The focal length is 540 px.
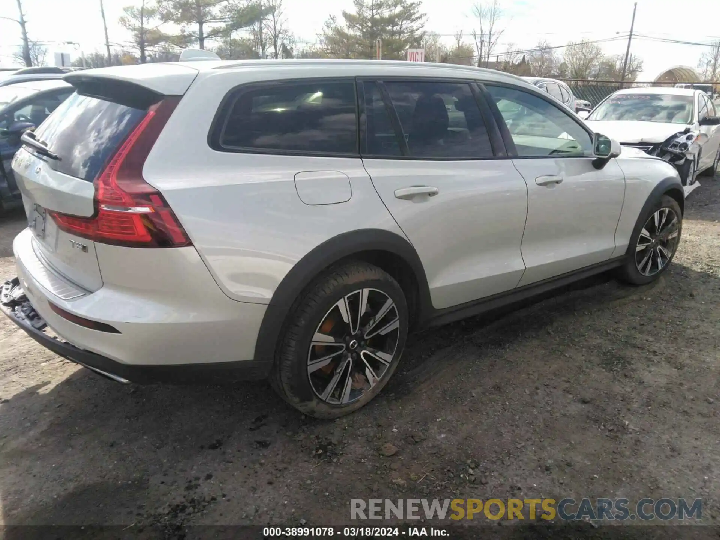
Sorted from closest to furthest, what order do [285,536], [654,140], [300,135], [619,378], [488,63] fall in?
[285,536] < [300,135] < [619,378] < [654,140] < [488,63]

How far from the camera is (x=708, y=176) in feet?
34.1

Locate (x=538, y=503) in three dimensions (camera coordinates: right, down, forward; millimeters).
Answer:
(774, 1010, 2357)

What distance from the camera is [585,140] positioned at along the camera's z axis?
12.8 feet

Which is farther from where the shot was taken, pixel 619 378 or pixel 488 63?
pixel 488 63

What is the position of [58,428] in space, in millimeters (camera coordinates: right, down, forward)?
(-1559, 820, 2814)

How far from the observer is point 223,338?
7.68 feet

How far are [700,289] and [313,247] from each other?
12.7 ft

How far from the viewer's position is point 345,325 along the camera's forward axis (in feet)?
9.00

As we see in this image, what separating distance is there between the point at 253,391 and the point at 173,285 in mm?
1192

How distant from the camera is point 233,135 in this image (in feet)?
7.86

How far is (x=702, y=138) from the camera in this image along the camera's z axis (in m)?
8.49

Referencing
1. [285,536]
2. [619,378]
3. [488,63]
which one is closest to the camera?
[285,536]

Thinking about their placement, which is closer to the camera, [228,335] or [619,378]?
[228,335]

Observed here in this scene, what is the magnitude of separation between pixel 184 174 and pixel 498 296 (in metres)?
2.14

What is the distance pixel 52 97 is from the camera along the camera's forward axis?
7449 millimetres

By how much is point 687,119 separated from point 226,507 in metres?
9.10

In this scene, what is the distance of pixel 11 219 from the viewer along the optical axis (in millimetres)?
7109

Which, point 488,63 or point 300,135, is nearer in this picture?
point 300,135

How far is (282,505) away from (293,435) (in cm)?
48

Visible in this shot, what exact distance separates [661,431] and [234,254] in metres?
2.34

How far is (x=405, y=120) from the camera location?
118 inches

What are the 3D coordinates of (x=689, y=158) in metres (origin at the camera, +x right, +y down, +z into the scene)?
(4.30, -1.45, 7.09)
